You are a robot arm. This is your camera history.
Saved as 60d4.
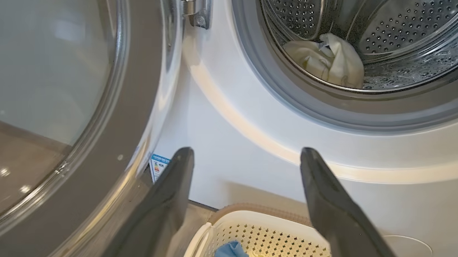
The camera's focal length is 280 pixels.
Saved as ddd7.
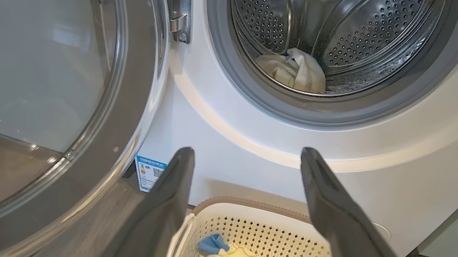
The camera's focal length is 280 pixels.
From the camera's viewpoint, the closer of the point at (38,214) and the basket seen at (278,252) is the point at (38,214).
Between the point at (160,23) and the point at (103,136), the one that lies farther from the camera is the point at (103,136).
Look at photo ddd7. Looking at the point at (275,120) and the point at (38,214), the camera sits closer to the point at (38,214).
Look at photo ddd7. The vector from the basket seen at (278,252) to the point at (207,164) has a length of 8.7 inches.
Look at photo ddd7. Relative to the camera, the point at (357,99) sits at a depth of 15.9 inches.
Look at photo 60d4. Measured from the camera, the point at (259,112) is 15.3 inches away.
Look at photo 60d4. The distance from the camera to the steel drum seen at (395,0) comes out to 19.9 inches.
